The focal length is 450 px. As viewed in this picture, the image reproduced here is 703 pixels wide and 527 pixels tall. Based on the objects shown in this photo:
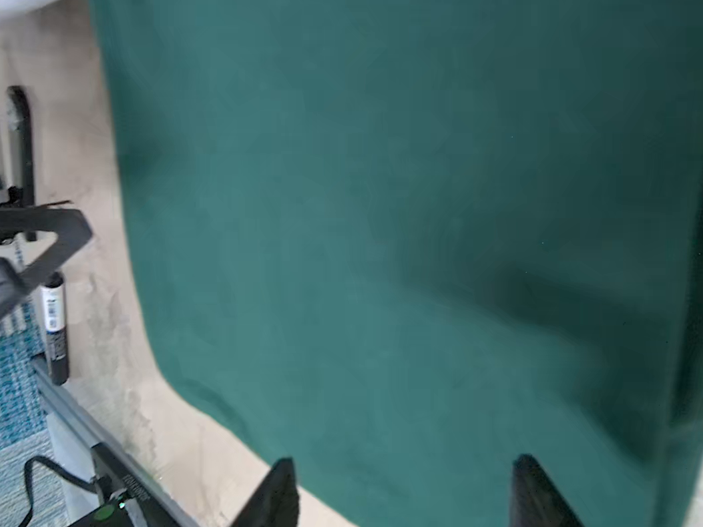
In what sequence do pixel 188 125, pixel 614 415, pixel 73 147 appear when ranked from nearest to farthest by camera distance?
pixel 614 415 < pixel 188 125 < pixel 73 147

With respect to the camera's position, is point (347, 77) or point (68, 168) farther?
point (68, 168)

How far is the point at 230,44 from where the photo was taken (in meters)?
0.151

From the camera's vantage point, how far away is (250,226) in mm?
169

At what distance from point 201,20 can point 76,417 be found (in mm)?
529

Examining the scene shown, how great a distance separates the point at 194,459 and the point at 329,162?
281 millimetres

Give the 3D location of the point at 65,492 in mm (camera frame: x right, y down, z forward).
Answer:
(-401, 302, 713)

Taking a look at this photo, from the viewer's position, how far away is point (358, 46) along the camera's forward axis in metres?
0.118

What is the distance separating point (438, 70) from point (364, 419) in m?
0.112

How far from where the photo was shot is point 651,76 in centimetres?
8.0

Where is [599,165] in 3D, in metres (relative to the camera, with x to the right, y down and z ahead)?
(0.054, -0.020, 0.092)

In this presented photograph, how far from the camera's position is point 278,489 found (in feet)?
0.277

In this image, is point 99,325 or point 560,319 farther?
point 99,325

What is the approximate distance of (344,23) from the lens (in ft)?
0.391

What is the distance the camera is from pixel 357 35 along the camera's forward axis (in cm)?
11.8

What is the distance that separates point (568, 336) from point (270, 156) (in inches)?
4.11

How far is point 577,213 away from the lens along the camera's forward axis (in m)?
0.099

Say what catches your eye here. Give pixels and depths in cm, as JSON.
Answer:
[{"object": "cloth", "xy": [428, 146], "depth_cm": 11.4}]
